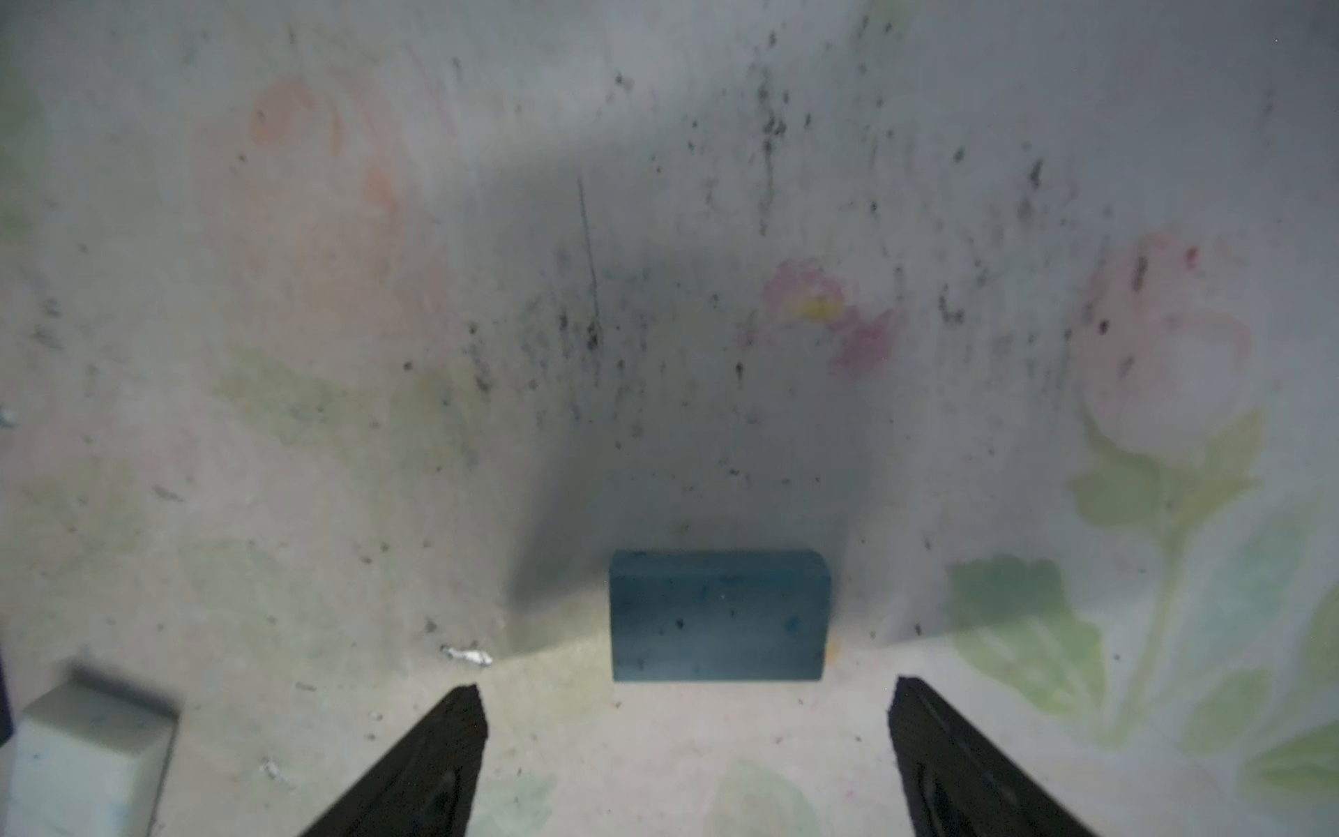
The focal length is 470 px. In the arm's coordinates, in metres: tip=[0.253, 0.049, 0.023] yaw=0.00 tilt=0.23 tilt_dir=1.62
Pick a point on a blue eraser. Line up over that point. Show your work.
Blue eraser: at (708, 614)
Spot straight below the gripper: (676, 682)
Gap right in the image ≈ 0.007 m
Gap up in the image ≈ 0.014 m
Image right, in the arm's axes = (cos(yaw), sin(yaw)) = (cos(0.00), sin(0.00)) = (1.000, 0.000)
Image up, in the arm's axes = (-sin(yaw), cos(yaw)) = (0.000, 1.000)
Move = gap right * image right + gap up * image up = 0.007 * (1.000, 0.000) + 0.014 * (0.000, 1.000) = (0.007, 0.014) m
New position = tip + move = (0.253, 0.049) + (0.007, 0.014) = (0.260, 0.063) m
Distance to move = sqrt(0.007^2 + 0.014^2) = 0.016 m
Lined up already (within 0.02 m)? 0.016 < 0.02, so yes
